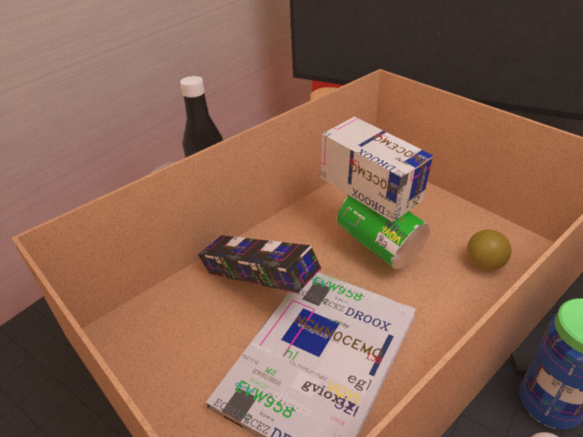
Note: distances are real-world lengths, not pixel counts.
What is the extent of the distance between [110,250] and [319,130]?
0.365m

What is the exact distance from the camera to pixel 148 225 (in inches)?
24.20

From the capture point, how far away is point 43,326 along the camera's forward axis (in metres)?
0.627

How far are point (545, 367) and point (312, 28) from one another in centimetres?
73.2

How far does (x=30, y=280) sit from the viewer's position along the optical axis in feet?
2.810

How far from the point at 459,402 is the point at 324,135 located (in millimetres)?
351

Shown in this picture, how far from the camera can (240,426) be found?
1.662 ft

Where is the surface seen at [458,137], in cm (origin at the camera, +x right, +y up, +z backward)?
(25.9, 12.7, -74.3)

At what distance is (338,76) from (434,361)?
0.623 metres

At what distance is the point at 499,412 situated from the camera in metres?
0.509

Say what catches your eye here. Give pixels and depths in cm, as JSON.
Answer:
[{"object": "box", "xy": [374, 167], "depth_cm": 58.2}, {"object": "can", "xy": [383, 232], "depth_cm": 61.9}, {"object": "monitor", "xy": [450, 47], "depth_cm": 84.9}, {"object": "book", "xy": [314, 362], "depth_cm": 54.9}]

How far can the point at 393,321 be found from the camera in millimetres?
589

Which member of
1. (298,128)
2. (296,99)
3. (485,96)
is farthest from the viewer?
(296,99)

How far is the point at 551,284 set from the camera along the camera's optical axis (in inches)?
20.98

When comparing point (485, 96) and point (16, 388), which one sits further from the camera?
point (485, 96)

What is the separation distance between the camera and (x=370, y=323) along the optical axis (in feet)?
1.930

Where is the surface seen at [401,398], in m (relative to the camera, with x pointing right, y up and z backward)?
(0.120, -0.197, -0.524)

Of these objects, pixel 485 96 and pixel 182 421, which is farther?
pixel 485 96
